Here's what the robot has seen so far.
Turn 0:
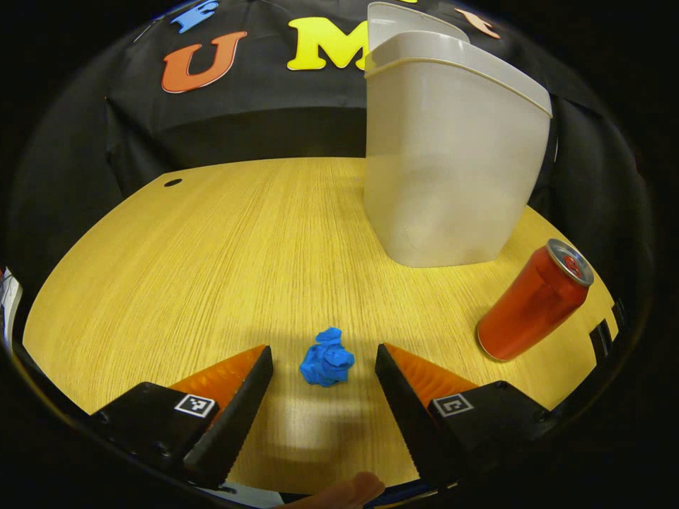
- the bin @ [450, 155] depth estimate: 16.4cm
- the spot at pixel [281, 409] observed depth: 12.3cm
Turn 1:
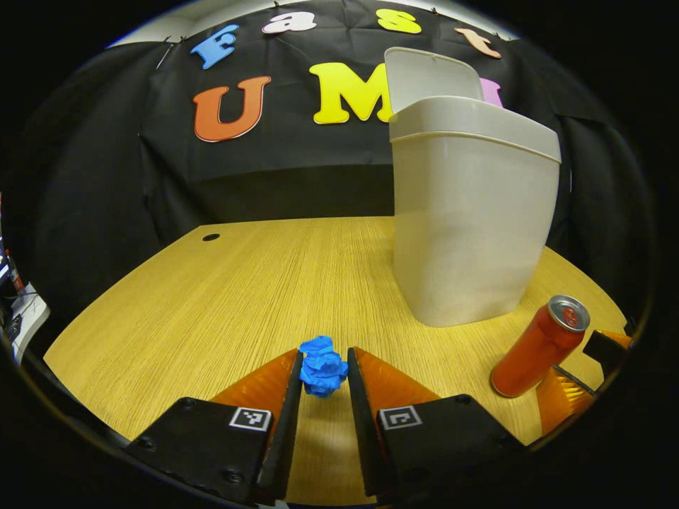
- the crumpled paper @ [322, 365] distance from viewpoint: 11.5cm
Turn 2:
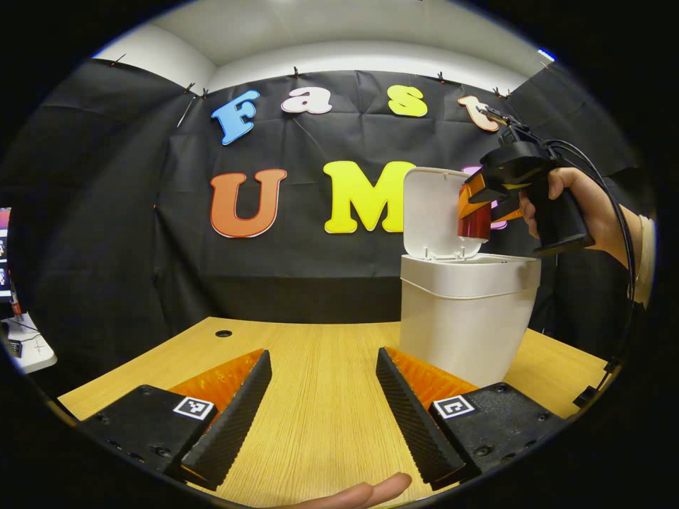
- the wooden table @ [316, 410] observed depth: 27.6cm
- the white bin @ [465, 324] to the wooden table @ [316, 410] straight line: 26.5cm
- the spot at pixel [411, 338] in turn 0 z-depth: 17.9cm
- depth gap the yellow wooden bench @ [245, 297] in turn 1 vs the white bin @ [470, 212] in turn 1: 13.6cm
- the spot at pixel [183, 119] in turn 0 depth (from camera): 45.5cm
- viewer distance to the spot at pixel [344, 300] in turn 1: 30.0cm
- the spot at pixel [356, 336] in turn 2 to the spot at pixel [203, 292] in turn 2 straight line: 58.8cm
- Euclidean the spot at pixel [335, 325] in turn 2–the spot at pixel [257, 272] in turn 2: 33.0cm
